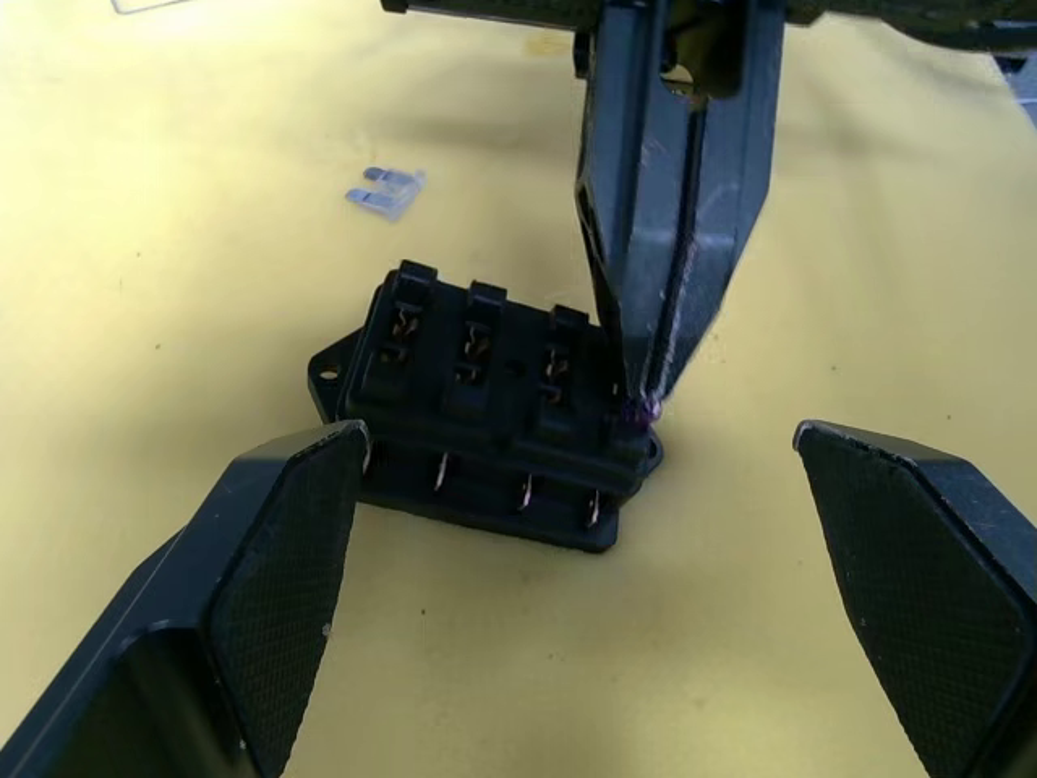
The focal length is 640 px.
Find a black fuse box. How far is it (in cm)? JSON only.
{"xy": [488, 397], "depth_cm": 12.1}
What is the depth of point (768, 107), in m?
0.106
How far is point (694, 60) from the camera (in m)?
0.117
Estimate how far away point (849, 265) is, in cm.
18.3
